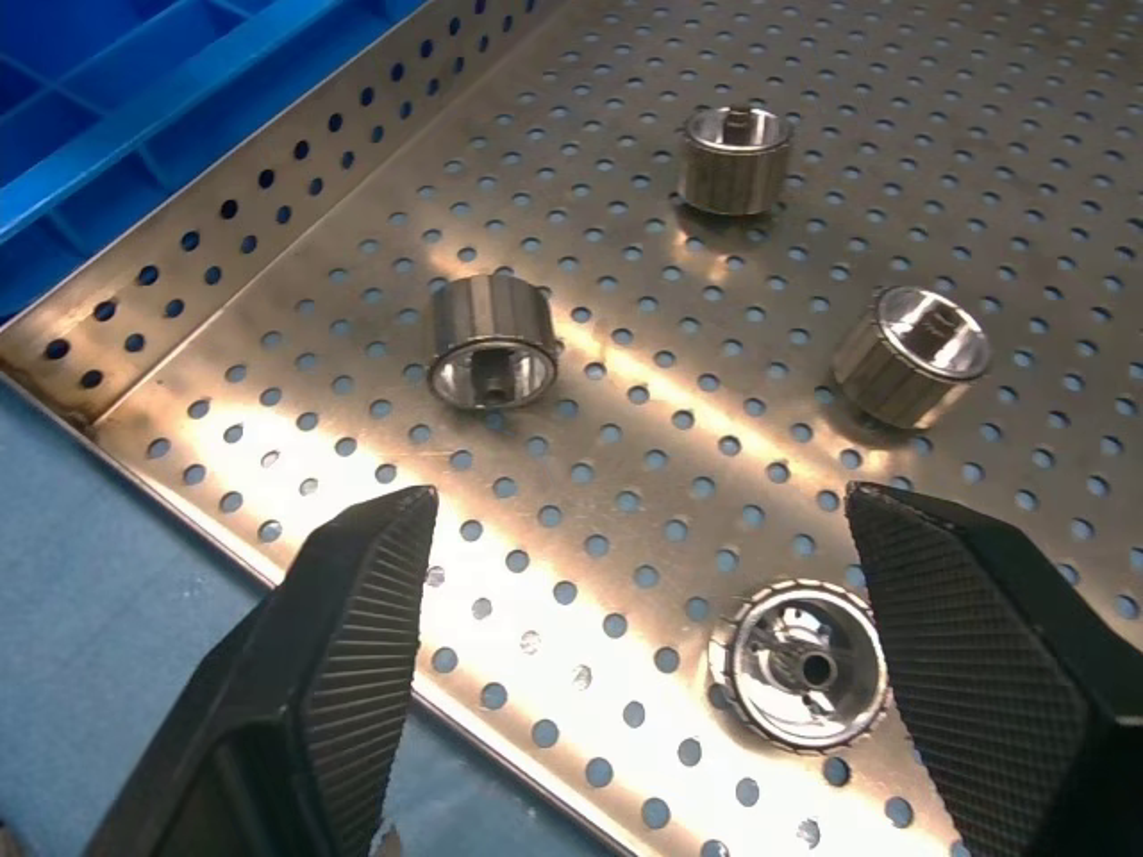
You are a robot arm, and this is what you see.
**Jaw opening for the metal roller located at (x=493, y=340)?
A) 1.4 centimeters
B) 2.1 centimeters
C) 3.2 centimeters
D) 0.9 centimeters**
C) 3.2 centimeters

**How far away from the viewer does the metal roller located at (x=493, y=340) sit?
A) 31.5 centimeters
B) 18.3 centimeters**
B) 18.3 centimeters

